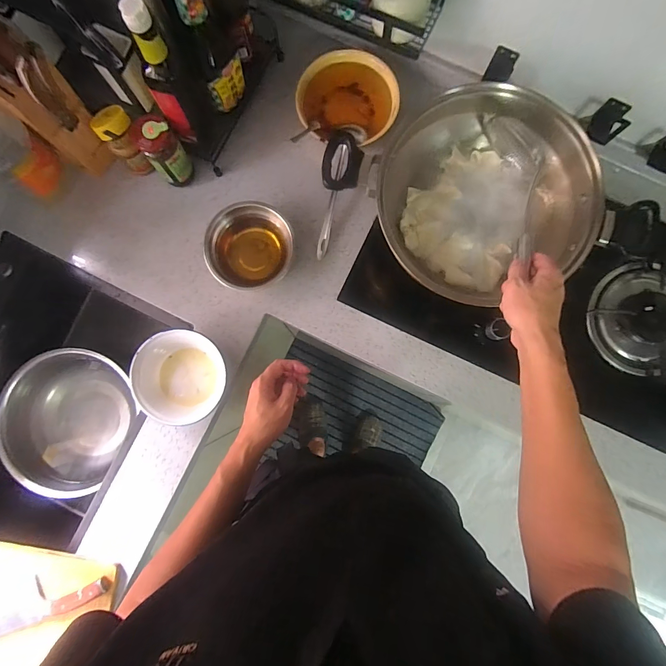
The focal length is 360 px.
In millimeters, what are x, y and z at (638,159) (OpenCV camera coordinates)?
(580, -327, 720)

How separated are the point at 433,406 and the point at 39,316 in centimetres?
128.0

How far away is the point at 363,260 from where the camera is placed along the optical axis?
0.826 m

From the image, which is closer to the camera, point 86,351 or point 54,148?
point 54,148

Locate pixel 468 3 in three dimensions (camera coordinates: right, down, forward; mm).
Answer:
(222, -542, 634)

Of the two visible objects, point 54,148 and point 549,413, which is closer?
point 549,413

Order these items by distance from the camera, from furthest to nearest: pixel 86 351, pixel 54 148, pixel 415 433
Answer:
pixel 415 433
pixel 86 351
pixel 54 148

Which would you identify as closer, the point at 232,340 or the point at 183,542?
the point at 183,542

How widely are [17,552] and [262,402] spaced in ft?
2.057

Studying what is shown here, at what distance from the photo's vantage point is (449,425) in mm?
1406

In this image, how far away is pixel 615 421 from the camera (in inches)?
32.49

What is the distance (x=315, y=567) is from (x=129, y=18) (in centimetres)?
67.5

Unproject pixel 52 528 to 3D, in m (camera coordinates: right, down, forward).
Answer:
(-0.708, 0.495, 0.848)

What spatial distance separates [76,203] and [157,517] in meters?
0.645

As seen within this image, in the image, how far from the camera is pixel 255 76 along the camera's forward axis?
71.9 centimetres

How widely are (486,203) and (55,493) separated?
3.511 ft

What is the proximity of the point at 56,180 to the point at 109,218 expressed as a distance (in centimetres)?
10.7

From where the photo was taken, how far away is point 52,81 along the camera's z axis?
1.790ft

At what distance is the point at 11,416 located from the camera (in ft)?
2.598

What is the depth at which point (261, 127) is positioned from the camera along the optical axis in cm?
76.8

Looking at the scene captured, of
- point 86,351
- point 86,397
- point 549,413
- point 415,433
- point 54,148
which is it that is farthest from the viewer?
point 415,433

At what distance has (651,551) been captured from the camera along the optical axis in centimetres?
138.9

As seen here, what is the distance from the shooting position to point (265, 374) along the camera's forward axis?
513mm
